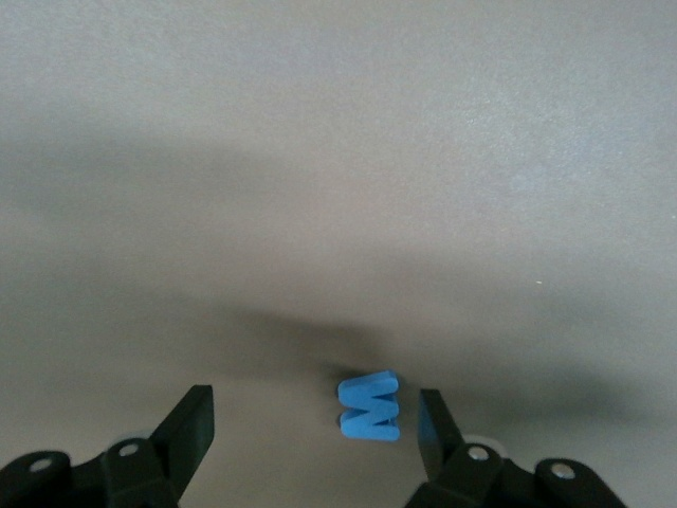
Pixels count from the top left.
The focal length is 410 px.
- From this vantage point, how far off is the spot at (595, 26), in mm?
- 175 mm
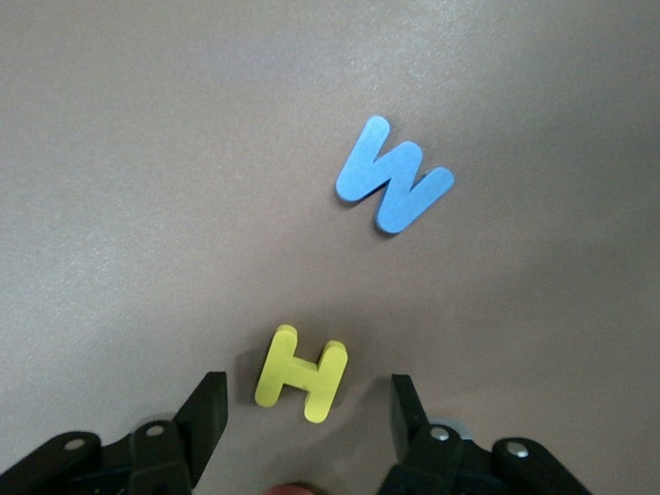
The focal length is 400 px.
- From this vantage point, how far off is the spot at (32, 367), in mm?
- 159 mm
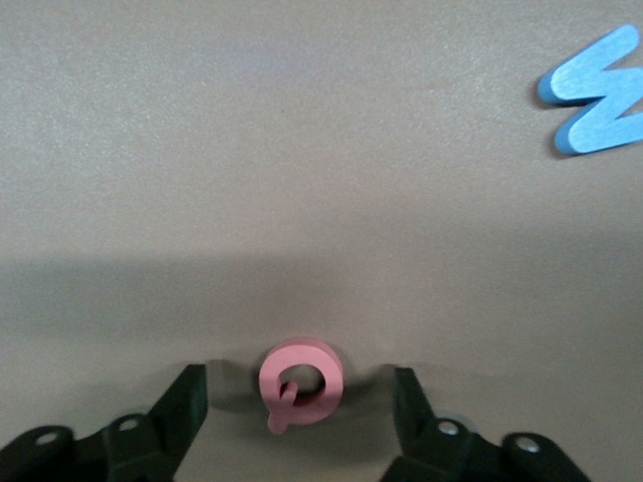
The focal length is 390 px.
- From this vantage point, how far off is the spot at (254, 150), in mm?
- 140 mm
